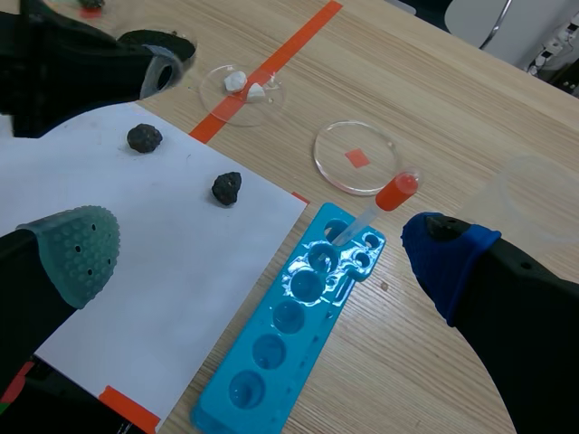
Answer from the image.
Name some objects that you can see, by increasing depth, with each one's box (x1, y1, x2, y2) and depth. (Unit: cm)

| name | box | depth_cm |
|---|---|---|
| test tube | [332, 167, 422, 247] | 15.9 |
| blue test tube rack | [191, 203, 386, 434] | 18.7 |
| white paper sheet | [0, 104, 305, 420] | 29.9 |
| black rock | [212, 172, 242, 205] | 30.3 |
| black rock | [127, 124, 163, 153] | 31.0 |
| clear petri dish | [199, 64, 285, 127] | 36.8 |
| clear petri dish | [313, 120, 402, 195] | 37.0 |
| white rock | [224, 71, 247, 93] | 37.0 |
| white rock | [246, 83, 265, 102] | 37.0 |
| black rock | [119, 30, 196, 66] | 39.0 |
| clear plastic beaker | [457, 156, 579, 256] | 39.1 |
| clear petri dish | [114, 8, 197, 72] | 40.3 |

